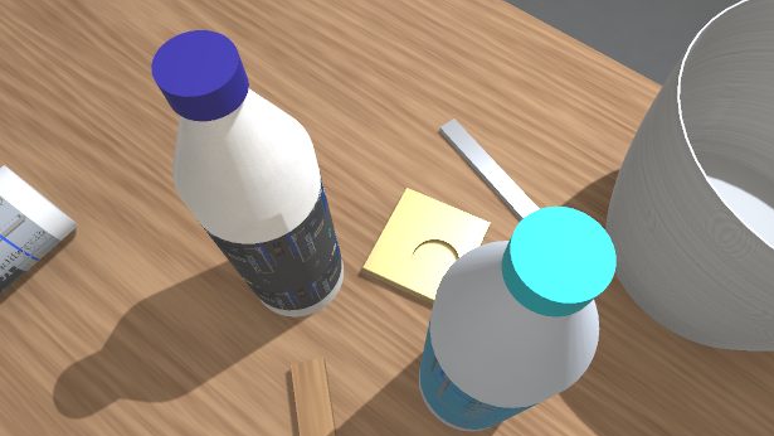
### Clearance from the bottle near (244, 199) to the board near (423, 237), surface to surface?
1.4 centimetres.

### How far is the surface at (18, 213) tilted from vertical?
48°.

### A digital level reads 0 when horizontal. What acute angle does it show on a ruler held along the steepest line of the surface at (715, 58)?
87°.

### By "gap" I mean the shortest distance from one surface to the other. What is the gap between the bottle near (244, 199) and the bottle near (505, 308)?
7.3 centimetres.

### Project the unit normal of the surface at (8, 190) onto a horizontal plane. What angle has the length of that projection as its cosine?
77°.

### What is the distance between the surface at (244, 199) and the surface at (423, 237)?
17.1 centimetres.

